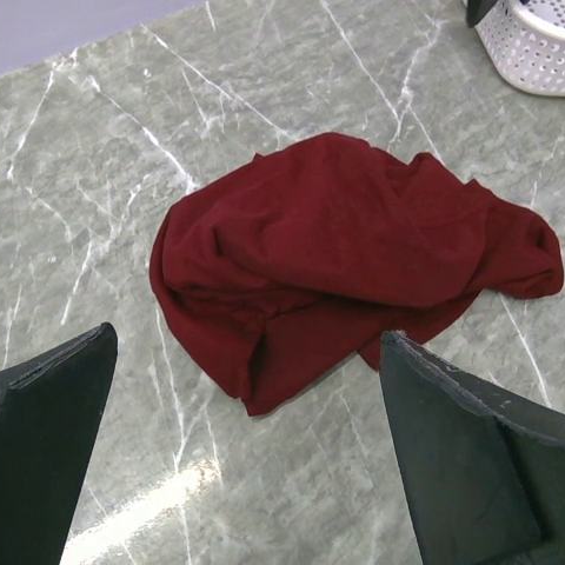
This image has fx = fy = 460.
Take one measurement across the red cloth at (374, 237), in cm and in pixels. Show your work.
Actual span ≈ 28.4 cm
Edges: (169, 324), (488, 190)
Span in pixels = √((488 - 169)² + (324 - 190)²) = 346 px
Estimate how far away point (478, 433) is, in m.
0.08
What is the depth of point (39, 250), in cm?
41.3
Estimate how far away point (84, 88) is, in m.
0.51
